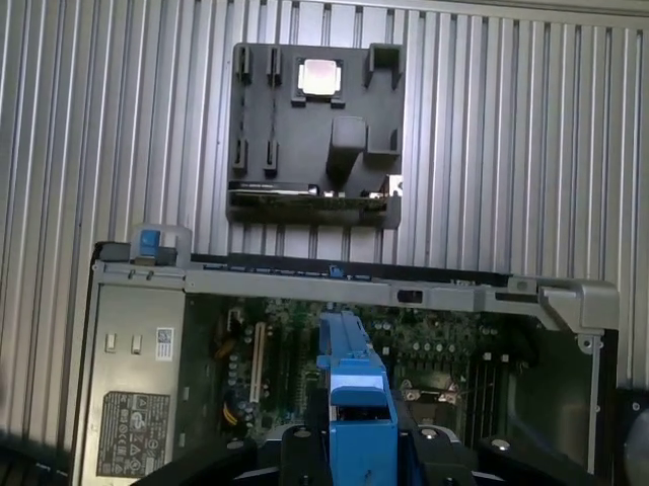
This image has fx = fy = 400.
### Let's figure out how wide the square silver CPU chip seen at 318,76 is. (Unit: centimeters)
About 4.8 centimeters.

